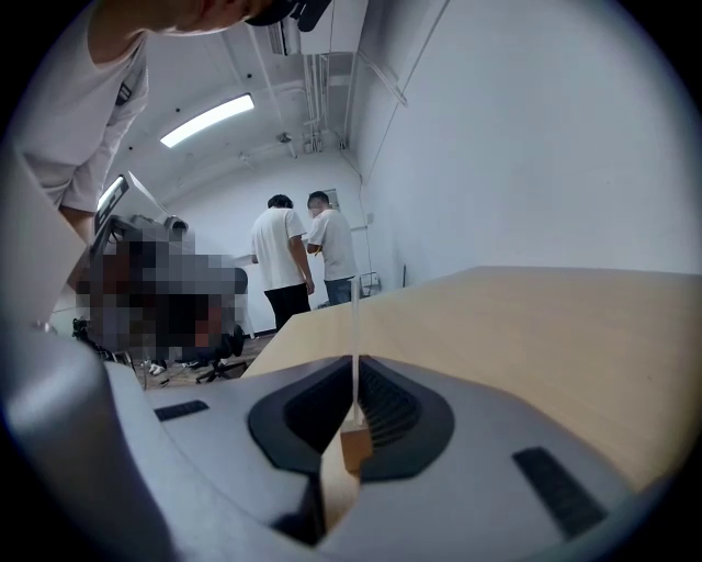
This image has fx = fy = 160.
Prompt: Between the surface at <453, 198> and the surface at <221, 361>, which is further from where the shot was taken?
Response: surface at <221, 361>

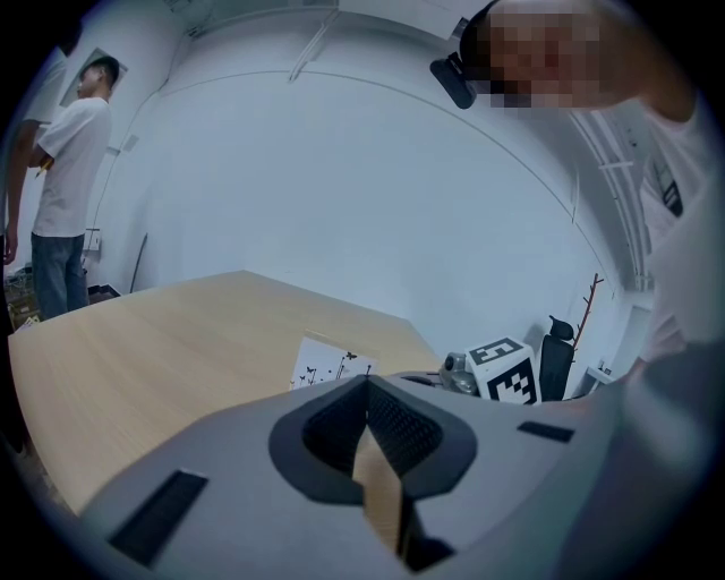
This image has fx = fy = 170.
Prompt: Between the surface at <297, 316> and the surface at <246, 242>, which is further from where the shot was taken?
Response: surface at <246, 242>

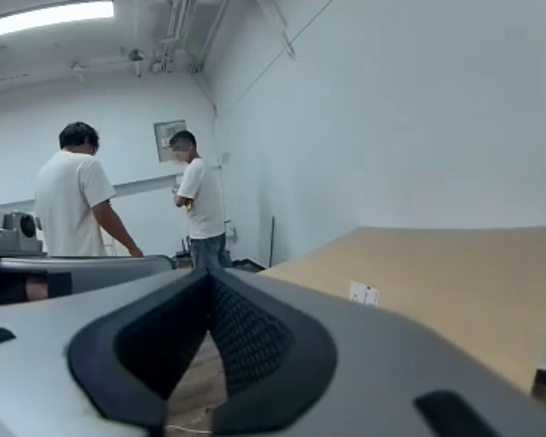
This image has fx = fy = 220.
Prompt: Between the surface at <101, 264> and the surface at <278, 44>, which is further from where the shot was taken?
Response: surface at <278, 44>

